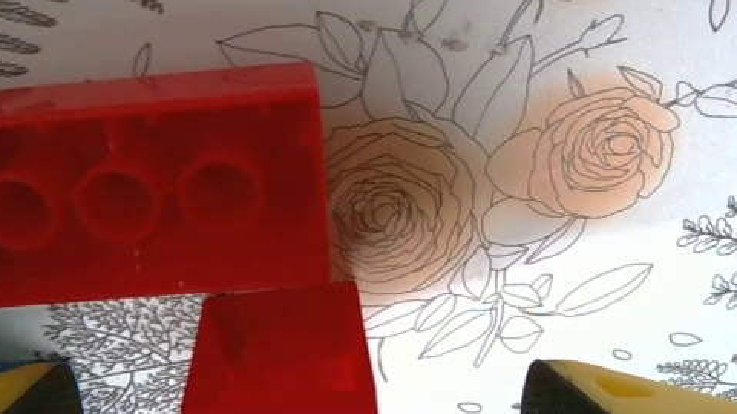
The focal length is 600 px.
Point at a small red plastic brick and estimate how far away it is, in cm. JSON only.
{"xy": [278, 408], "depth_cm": 9.5}
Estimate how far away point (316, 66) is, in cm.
10.4
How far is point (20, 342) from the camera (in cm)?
12.7
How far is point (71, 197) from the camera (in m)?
0.091
